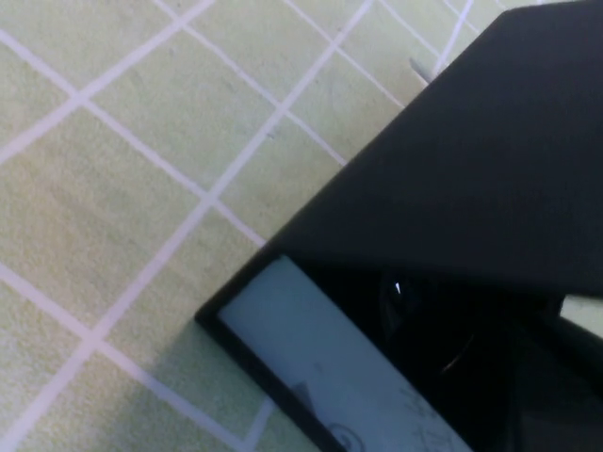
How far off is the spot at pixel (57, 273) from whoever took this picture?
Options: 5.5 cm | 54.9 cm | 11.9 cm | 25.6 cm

11.9 cm

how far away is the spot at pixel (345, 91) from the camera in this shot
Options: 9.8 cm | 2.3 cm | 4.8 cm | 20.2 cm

20.2 cm

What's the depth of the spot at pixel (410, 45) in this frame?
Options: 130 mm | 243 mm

243 mm

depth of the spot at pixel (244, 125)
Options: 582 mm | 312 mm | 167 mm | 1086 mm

167 mm

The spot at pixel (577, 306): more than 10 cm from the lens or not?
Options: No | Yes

Yes

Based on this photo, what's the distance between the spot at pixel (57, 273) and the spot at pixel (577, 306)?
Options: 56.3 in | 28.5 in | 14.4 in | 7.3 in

7.3 in

